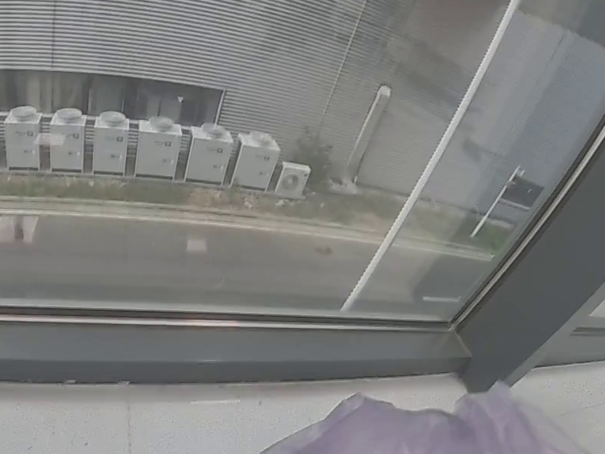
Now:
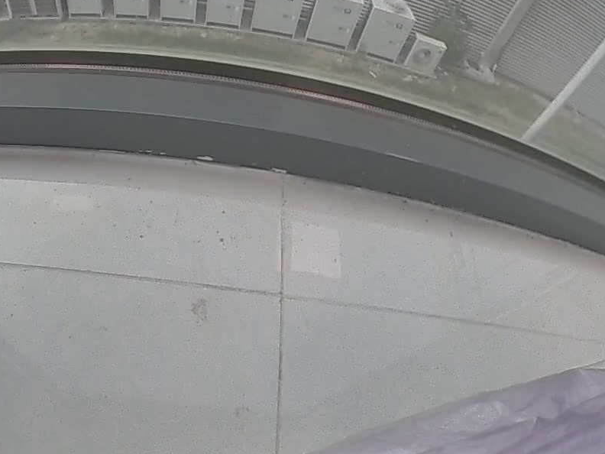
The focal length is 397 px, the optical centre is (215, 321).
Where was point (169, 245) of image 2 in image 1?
[49, 453]
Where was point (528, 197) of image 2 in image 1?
[318, 360]
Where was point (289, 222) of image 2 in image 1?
[134, 421]
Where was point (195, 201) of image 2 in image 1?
[65, 416]
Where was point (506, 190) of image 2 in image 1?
[298, 361]
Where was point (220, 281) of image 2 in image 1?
out of view
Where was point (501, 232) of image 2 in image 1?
[304, 389]
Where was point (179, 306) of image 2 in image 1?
out of view
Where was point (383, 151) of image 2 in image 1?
[195, 359]
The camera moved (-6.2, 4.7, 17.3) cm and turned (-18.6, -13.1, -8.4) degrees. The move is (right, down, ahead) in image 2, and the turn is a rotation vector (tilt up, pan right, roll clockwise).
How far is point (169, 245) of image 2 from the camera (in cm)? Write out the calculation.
Match in image 1: (49, 453)
Lens distortion: too large to triangulate
Depth by eye ≈ 34.7 cm
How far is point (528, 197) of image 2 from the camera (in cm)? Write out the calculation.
Match in image 1: (318, 360)
Lens distortion: too large to triangulate
Depth by eye ≈ 37.0 cm
